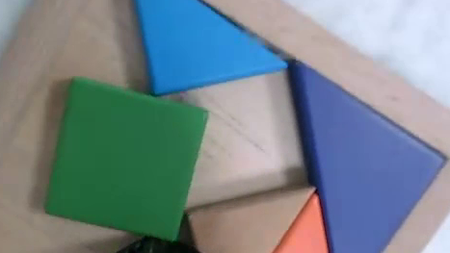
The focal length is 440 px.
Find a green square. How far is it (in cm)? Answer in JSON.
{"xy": [126, 159], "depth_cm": 11.6}
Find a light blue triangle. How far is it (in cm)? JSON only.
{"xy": [192, 34], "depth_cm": 11.3}
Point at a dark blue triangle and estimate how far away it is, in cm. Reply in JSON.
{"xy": [365, 174], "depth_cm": 11.7}
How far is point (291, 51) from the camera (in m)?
0.113
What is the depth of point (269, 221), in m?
0.117
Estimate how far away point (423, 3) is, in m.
0.117
